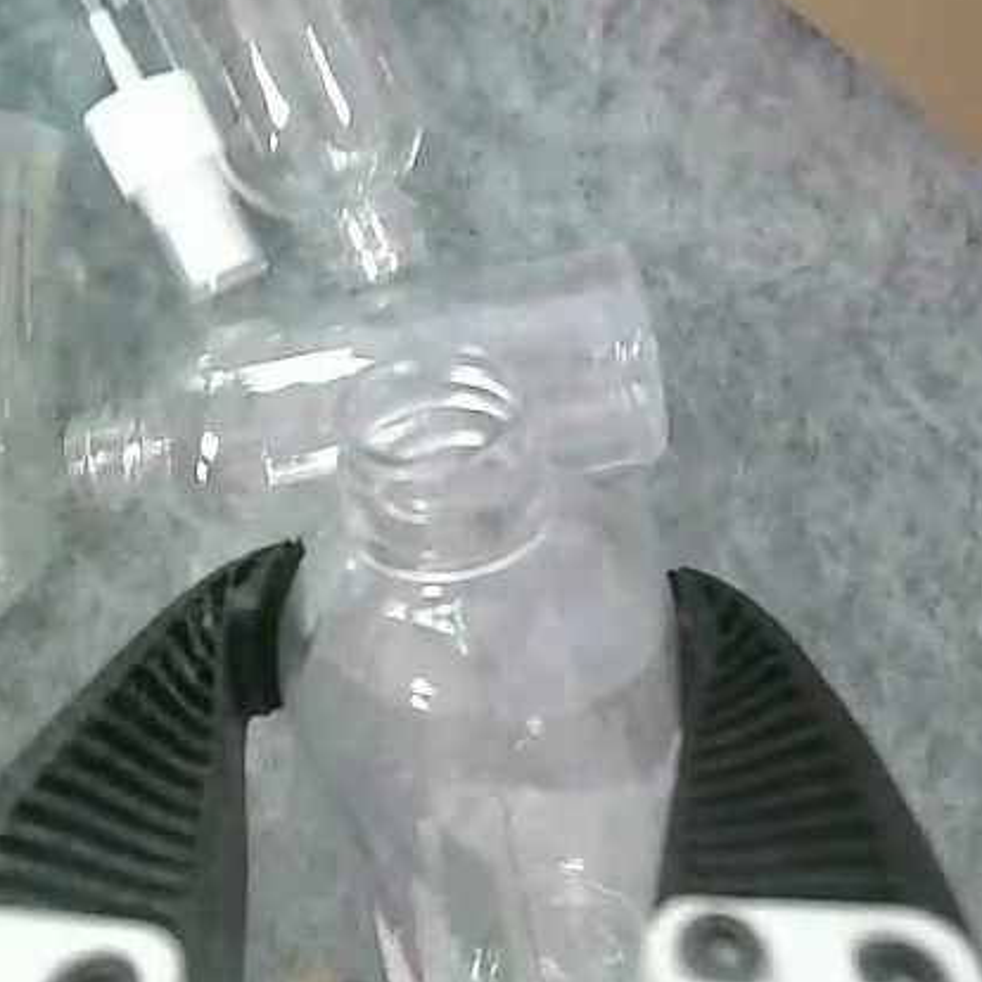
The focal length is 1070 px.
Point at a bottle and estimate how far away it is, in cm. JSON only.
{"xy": [480, 643], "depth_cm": 11.8}
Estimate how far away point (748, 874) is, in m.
0.084
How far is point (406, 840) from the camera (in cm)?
12.5
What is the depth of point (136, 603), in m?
0.240
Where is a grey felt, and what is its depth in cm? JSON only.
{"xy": [938, 356], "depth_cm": 23.2}
